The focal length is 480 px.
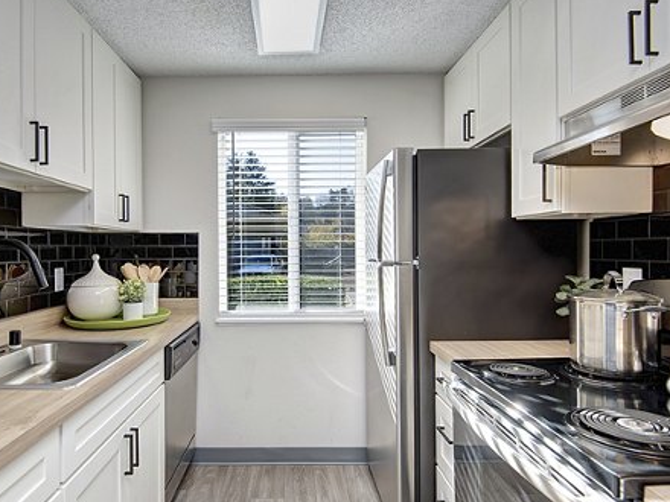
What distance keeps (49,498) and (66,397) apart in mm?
236

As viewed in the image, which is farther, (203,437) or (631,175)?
(203,437)

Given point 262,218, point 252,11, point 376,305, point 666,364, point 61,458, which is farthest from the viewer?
point 262,218

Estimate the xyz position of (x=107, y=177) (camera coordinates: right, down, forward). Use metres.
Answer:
(-1.14, -0.37, 2.32)

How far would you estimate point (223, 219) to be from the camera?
298 centimetres

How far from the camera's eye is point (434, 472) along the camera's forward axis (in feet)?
6.78

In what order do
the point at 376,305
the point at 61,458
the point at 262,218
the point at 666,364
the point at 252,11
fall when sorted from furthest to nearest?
the point at 262,218, the point at 376,305, the point at 252,11, the point at 666,364, the point at 61,458

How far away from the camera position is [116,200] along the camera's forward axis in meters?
2.46

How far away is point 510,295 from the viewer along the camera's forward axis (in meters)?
2.14

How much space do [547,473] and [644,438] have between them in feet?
0.69

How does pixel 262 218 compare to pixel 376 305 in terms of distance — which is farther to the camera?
pixel 262 218

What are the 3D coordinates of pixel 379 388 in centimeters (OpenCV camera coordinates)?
(22, 69, 248)

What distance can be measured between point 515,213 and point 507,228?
9cm

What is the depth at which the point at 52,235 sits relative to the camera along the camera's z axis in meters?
2.39

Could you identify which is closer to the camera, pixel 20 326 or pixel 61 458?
pixel 61 458

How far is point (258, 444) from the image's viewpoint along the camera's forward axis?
294 centimetres

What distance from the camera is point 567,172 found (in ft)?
5.77

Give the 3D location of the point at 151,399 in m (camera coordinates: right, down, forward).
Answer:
(-0.77, 0.62, 1.96)

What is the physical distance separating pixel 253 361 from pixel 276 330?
23 centimetres

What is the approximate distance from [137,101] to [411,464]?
2450 mm

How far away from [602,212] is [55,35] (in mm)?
2134

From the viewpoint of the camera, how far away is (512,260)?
2.14 meters

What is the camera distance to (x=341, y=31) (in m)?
2.35
